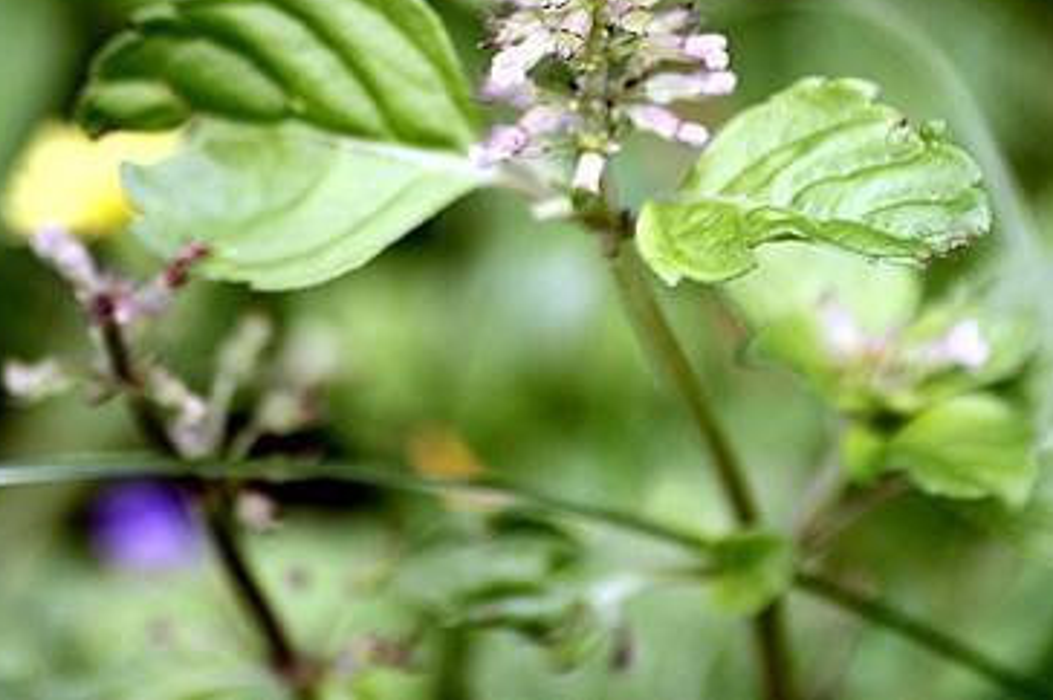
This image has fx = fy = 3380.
### How far is the flower spike at (594, 36) to the leaf pair at (400, 143)?
My estimate is 2.2 centimeters.

### I'd like the real length of the leaf pair at (400, 143), please.
It comes to about 6.4 centimeters.

